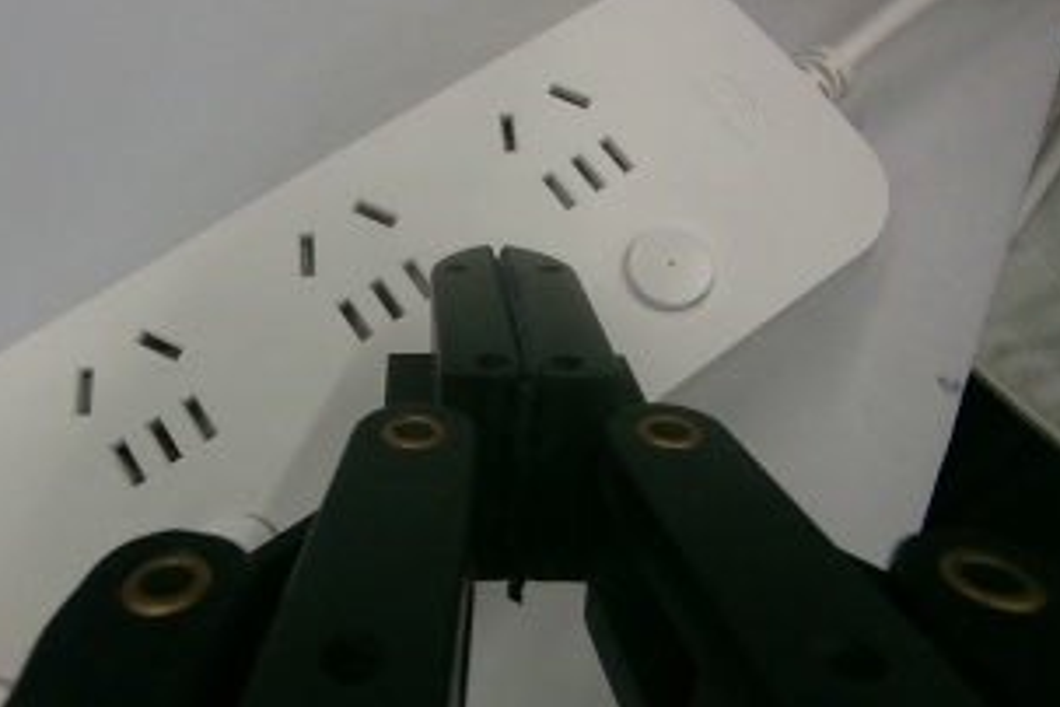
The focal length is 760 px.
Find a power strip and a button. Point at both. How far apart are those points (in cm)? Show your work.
Power strip: at (641, 152), depth ≈ 13.5 cm
Button: at (669, 257), depth ≈ 12.8 cm
Gap in the image plane ≈ 2.0 cm
Depth gap = 13.5 − 12.8 = 0.7 cm
Straight-line distance = √(gap in the image plane² + depth gap²) = √(2.0² + 0.7²) = 2.1 cm
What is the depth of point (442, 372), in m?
0.082
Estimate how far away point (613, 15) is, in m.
0.144
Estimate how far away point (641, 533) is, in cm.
6.4
